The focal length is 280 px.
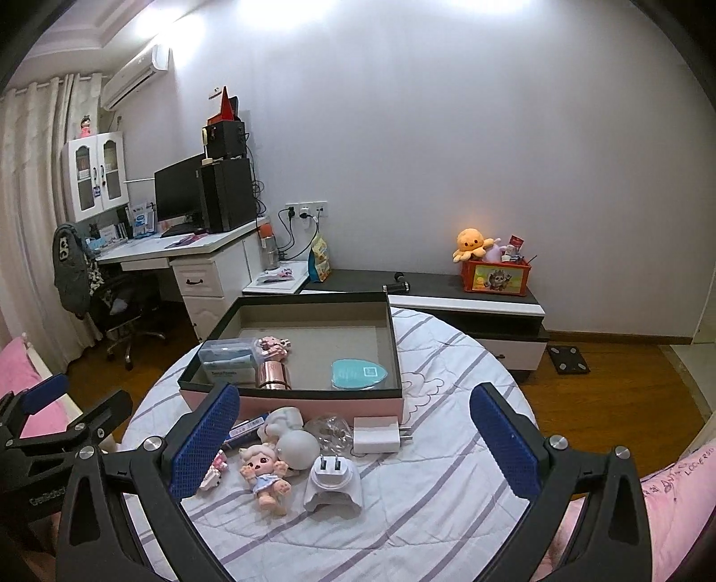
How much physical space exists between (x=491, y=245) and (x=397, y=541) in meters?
1.257

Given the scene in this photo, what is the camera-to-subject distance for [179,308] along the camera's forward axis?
81.20 inches

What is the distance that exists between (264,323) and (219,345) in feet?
0.496

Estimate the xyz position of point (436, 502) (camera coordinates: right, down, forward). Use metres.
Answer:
(0.080, 0.185, 0.204)

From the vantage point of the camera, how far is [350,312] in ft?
1.611

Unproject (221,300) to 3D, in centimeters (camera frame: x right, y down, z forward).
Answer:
(-61.6, -3.1, 119.4)

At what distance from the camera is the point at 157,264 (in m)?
1.168

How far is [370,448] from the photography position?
262mm

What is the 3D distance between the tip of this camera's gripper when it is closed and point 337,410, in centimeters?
17.7

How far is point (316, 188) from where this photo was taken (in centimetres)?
137.3

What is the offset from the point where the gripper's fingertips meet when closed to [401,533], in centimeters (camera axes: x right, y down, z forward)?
(4.2, 16.4, 5.2)

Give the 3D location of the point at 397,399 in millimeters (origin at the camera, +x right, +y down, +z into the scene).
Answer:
(47, 97, 280)

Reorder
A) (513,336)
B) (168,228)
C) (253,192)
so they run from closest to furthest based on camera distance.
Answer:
(513,336) → (253,192) → (168,228)

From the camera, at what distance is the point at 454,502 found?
0.202 meters

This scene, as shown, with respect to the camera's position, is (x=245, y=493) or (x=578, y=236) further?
(x=578, y=236)

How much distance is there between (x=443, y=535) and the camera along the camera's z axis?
17.2 cm

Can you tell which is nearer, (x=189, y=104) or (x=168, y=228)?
(x=189, y=104)

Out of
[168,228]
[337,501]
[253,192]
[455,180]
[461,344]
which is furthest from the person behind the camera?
[168,228]

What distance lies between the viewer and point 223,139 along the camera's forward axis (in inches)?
41.76

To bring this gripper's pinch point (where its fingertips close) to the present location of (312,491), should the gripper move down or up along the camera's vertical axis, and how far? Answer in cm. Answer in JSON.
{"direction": "down", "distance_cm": 12.6}

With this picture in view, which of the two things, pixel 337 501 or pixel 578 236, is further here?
pixel 578 236

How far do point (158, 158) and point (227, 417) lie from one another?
2.254 meters

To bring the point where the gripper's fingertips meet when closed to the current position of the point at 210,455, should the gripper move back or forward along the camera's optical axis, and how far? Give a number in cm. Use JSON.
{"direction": "back", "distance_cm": 5.4}

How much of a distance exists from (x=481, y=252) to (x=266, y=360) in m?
1.090

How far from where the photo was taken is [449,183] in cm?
121.7

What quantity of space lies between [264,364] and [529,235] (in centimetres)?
145.6

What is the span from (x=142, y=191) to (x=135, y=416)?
220.4 cm
